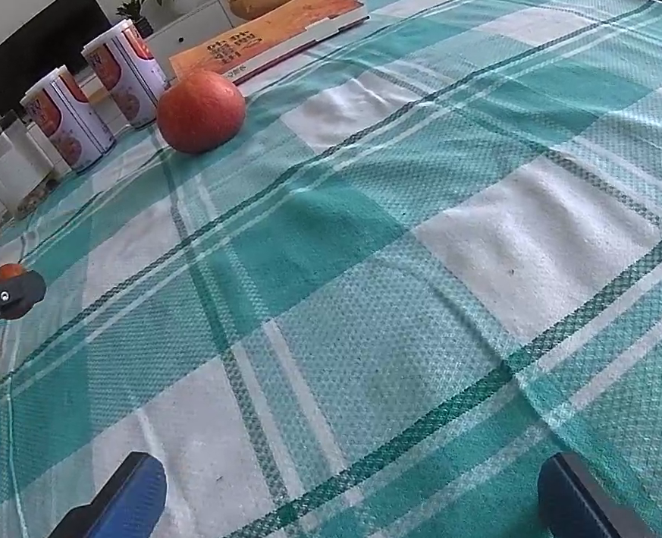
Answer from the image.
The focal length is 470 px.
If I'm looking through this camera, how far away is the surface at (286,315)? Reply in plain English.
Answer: As far as I can tell, the surface at (286,315) is 7.4 inches from the camera.
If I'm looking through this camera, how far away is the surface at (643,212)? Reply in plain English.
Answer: As far as I can tell, the surface at (643,212) is 6.1 inches from the camera.
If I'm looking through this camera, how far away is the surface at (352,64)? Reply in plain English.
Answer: As far as I can tell, the surface at (352,64) is 14.0 inches from the camera.
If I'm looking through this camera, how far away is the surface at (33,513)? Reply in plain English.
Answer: As far as I can tell, the surface at (33,513) is 6.5 inches from the camera.
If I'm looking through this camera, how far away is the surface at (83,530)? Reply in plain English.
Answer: As far as I can tell, the surface at (83,530) is 2.9 inches from the camera.
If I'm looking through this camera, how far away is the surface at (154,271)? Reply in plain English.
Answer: As far as I can tell, the surface at (154,271) is 10.0 inches from the camera.
